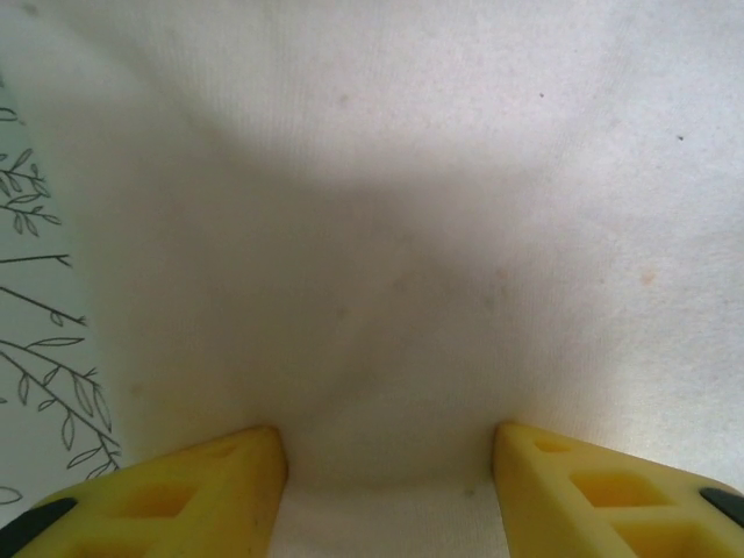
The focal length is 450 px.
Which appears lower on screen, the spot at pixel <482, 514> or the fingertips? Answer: the spot at pixel <482, 514>
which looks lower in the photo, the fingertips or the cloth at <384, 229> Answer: the fingertips
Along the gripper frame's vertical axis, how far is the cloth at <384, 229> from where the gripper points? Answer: 4.2 cm up
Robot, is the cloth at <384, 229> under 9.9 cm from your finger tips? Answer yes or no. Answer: yes
